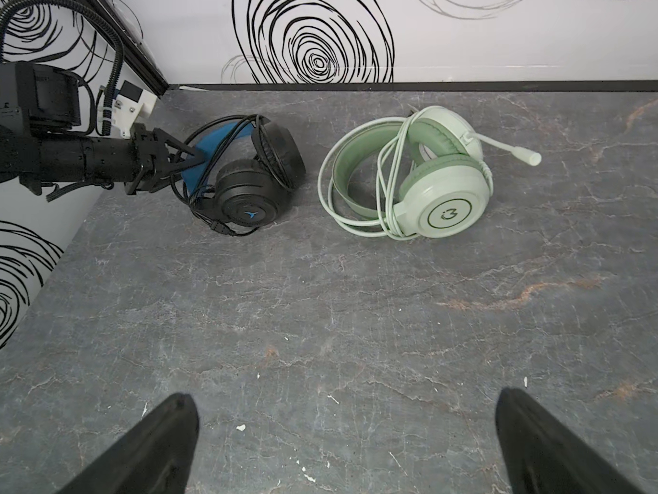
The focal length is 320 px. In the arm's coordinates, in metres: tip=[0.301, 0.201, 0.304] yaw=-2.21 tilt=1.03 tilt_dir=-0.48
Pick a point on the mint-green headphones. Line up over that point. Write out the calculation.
Mint-green headphones: pixel (437, 203)
Where the gripper would land: (414, 421)
Error right in the picture ~ 0.055 m
Error up in the picture ~ 0.191 m
Picture right, in the arm's axes = (cos(yaw), sin(yaw)) = (cos(-2.21), sin(-2.21)) = (-0.597, -0.803)
Picture up, in the arm's axes = (-sin(yaw), cos(yaw)) = (0.803, -0.597)
Move = error right * picture right + error up * picture up = 0.055 * (-0.597, -0.803) + 0.191 * (0.803, -0.597) = (0.121, -0.158) m
Goal = tip + move = (0.301, 0.201) + (0.121, -0.158) = (0.422, 0.043) m
Distance to move = sqrt(0.121**2 + (-0.158)**2) = 0.199 m
Lined up to begin with (within 0.02 m)? 0.199 >= 0.02, so no
